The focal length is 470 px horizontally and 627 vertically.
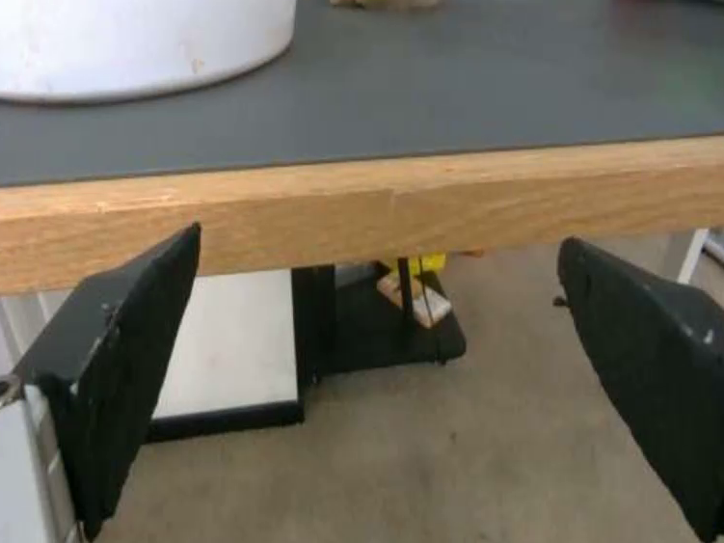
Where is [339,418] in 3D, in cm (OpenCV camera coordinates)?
(-5.4, 26.9, 115.6)

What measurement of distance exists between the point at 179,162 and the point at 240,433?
1007mm

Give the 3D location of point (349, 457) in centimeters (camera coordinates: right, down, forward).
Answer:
(-2.9, 31.8, 107.9)

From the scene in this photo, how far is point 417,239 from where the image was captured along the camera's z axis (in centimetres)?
18.9

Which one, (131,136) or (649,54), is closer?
(131,136)

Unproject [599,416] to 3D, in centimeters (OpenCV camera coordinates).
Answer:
(58.8, 26.9, 119.2)

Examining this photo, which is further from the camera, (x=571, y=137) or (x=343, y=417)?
(x=343, y=417)

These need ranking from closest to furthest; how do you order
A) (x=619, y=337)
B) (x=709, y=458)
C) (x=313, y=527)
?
1. (x=709, y=458)
2. (x=619, y=337)
3. (x=313, y=527)

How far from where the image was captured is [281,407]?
1116 mm

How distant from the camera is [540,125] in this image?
218 millimetres

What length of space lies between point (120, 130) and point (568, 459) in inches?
44.41

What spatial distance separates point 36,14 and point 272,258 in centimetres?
13.1

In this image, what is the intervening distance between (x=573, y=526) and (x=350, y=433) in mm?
493

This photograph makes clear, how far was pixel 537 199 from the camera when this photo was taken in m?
0.190

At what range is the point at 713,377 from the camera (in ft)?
0.264

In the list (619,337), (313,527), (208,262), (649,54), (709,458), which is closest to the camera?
(709,458)

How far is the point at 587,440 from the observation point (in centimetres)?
113.9

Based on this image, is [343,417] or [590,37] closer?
[590,37]

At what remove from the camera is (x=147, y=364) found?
0.333 ft

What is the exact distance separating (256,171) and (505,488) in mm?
1007

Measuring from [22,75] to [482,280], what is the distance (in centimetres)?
147.5

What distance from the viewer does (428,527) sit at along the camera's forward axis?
3.196 ft

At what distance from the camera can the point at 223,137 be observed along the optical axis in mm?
200
